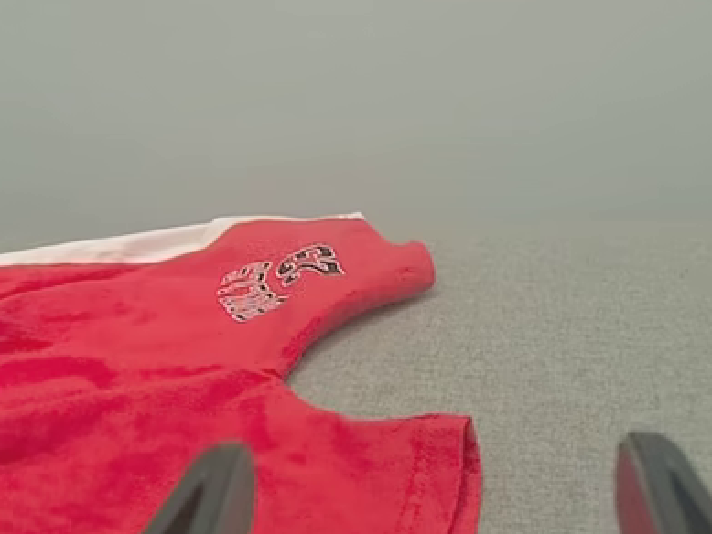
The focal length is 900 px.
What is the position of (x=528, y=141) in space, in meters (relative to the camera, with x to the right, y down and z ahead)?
(0.152, -0.110, 0.815)

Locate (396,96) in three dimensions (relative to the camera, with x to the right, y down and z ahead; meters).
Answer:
(0.035, -0.149, 0.827)

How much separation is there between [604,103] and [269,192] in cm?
32.3

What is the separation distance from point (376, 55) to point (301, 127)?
0.098 m

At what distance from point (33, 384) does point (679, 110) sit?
0.598 metres

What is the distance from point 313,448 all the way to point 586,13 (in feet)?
1.866

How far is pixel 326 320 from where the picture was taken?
0.387m

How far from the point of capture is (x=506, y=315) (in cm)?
39.8

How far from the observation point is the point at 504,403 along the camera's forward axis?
331 millimetres

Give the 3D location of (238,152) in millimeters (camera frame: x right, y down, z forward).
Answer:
(-111, -105, 886)

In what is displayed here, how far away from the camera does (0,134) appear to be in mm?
938

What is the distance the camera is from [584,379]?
34.0 centimetres

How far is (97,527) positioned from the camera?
29.0 cm

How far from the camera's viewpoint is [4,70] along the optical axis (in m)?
0.907

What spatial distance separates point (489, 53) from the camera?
2.601ft

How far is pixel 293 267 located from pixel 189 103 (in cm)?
47.4

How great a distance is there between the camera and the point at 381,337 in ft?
1.274

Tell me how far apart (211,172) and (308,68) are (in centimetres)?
14.5

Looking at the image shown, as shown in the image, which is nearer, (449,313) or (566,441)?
(566,441)
